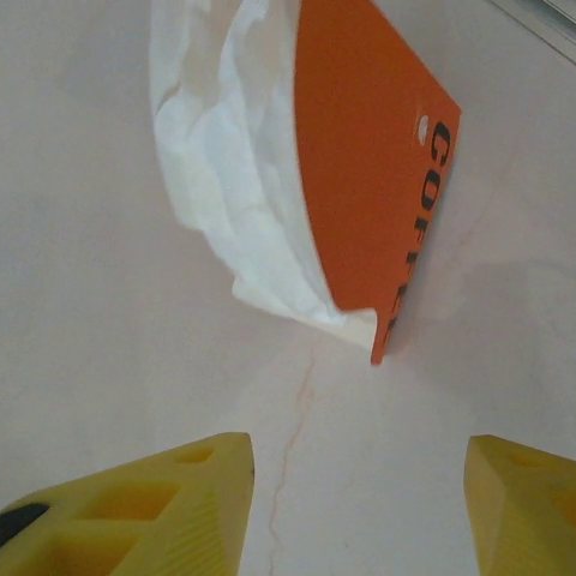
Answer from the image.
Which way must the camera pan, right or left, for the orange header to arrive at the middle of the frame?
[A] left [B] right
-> [B] right
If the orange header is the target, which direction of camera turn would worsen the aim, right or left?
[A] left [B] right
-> [A] left
